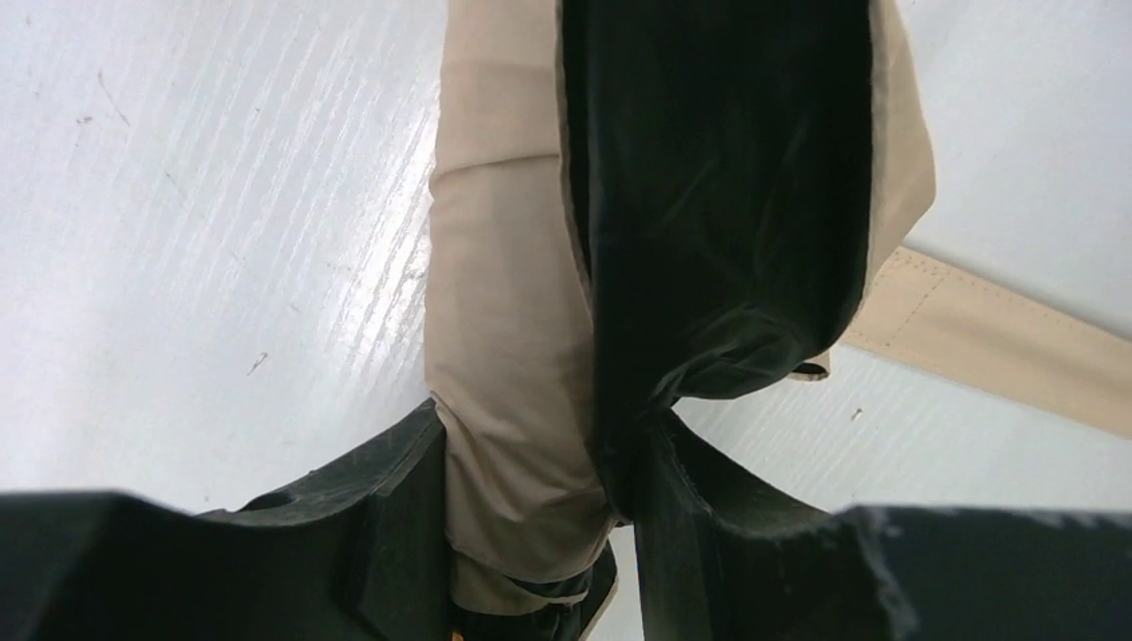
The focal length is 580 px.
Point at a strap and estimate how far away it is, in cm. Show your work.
Position in the image: (1001, 347)
Edge pixels: (985, 391), (1018, 294)
Size in the image = √((1018 - 985)² + (391 - 294)²) = 102 px
Physical size ≈ 3.0 cm
Depth = focal length × physical size / size in the image = 580 × 3.0 / 102 = 17.1 cm
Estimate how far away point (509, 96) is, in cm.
9.6
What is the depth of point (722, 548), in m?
0.059
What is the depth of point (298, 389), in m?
0.157
